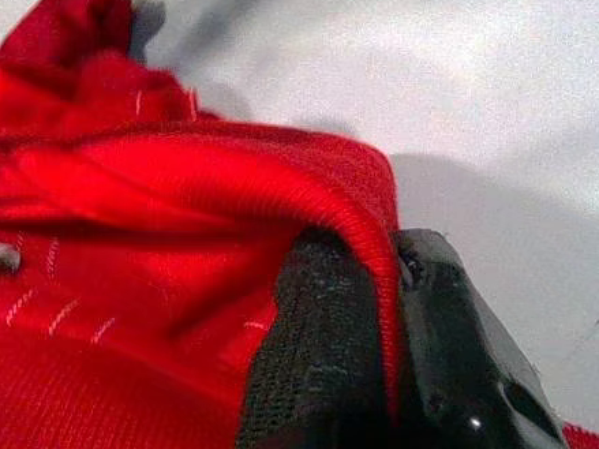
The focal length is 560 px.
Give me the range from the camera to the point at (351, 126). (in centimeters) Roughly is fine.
15 cm, roughly.
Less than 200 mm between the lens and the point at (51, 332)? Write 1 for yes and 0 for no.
1
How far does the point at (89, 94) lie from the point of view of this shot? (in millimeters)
That's 204 mm.
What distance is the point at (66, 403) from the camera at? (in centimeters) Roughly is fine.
Roughly 9 cm.
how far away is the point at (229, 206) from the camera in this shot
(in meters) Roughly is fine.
0.09 m from the camera.
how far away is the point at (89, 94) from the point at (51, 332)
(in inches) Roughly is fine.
My estimate is 5 in.
